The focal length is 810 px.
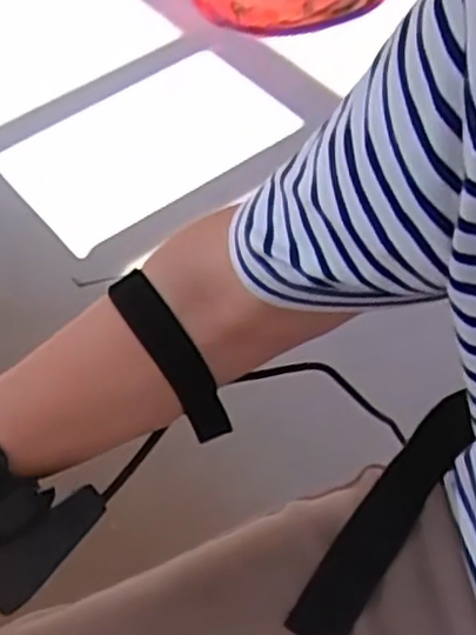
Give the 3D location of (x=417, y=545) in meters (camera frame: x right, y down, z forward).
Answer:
(0.100, 0.128, 0.453)

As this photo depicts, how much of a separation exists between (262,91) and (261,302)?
4.211 ft

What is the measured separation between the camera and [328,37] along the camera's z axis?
5.135ft

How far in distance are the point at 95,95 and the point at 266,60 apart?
12.77 inches

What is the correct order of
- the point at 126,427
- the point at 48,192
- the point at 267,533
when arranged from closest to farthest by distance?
the point at 126,427, the point at 267,533, the point at 48,192

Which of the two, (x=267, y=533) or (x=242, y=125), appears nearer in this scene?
(x=267, y=533)

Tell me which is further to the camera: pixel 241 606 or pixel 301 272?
pixel 241 606

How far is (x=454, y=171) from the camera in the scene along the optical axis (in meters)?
0.26

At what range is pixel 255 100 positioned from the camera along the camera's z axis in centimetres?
160.3

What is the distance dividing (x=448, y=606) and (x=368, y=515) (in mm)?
65

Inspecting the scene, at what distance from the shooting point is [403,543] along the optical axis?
0.46 m

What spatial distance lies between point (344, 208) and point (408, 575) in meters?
0.24

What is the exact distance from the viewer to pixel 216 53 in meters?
1.52

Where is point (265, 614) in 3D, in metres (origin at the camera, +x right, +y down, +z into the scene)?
(0.015, 0.164, 0.439)

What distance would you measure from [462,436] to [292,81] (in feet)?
3.94

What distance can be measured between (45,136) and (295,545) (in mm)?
1125

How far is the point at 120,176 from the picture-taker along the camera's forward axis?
160.3cm

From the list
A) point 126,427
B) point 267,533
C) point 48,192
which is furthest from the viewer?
point 48,192

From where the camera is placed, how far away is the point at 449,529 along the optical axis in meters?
0.46

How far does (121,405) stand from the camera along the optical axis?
398 millimetres

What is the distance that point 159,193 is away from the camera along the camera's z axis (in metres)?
1.69

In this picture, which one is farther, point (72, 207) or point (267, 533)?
point (72, 207)

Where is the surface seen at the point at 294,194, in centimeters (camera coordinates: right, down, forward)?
(2.2, -4.8, 32.8)
